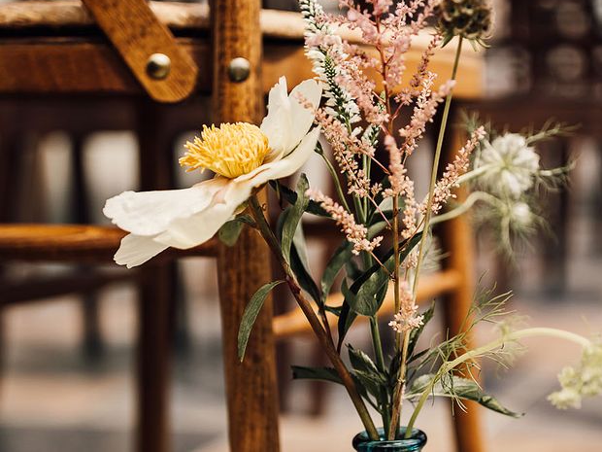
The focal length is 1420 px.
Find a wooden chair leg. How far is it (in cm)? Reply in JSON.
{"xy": [461, 306], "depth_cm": 120.6}
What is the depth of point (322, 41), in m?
0.778
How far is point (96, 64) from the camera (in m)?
0.964
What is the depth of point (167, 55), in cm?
95.1
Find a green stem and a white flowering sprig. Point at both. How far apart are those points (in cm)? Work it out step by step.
Green stem: pixel (424, 243), depth ≈ 81.2 cm
White flowering sprig: pixel (570, 378), depth ≈ 79.0 cm
Gap across the image ≈ 10.8 cm
Depth gap = 81.2 − 79.0 = 2.2 cm
Total distance = √(gap across the image² + depth gap²) = √(10.8² + 2.2²) = 11.0 cm
